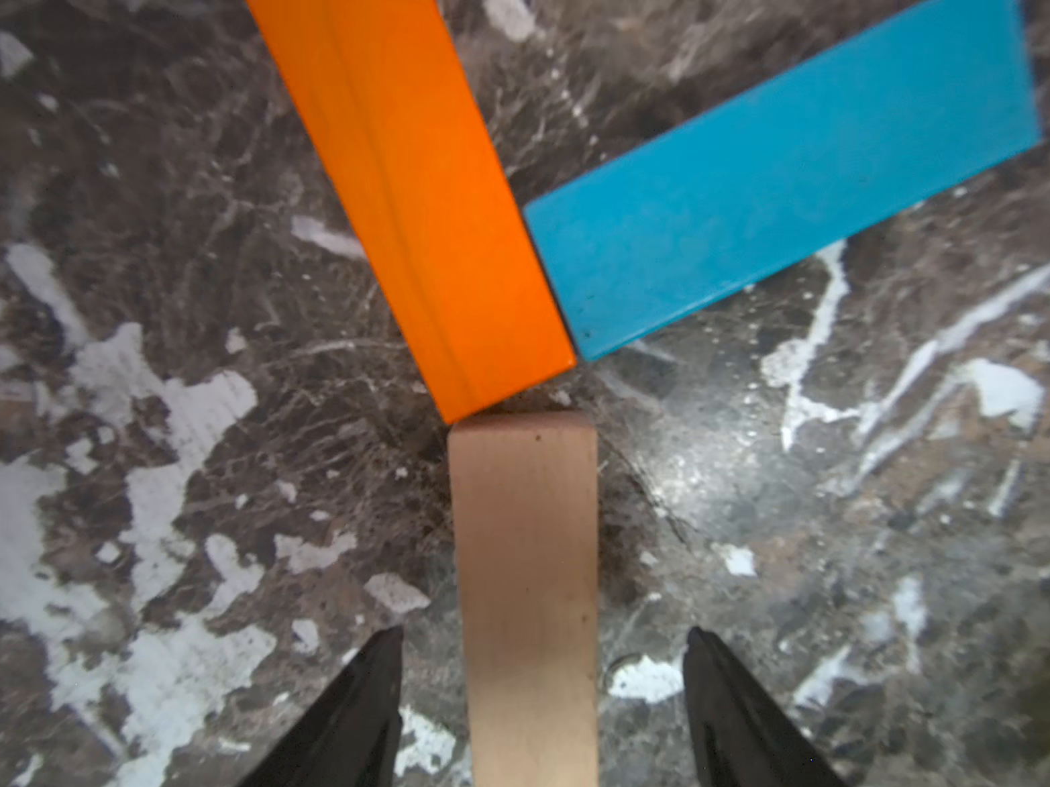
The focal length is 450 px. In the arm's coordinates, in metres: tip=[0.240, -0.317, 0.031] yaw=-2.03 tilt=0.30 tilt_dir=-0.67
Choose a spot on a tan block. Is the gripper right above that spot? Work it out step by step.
Tan block: pixel (528, 557)
Spot straight below the gripper: (542, 650)
Gap right in the picture ≈ -0.003 m
Gap up in the picture ≈ 0.021 m
Picture right, in the arm's axes = (cos(yaw), sin(yaw)) = (cos(-2.03), sin(-2.03)) = (-0.443, -0.896)
Picture up, in the arm's axes = (-sin(yaw), cos(yaw)) = (0.896, -0.443)
Move = gap right × picture right + gap up × picture up = -0.003 × (-0.443, -0.896) + 0.021 × (0.896, -0.443) = (0.020, -0.007) m
Target = tip + move = (0.240, -0.317) + (0.020, -0.007) = (0.260, -0.324) m
Length of the move = √(0.020² + (-0.007)²) = 0.021 m
Lined up (within 0.02 m)? 0.021 ≥ 0.02, so no
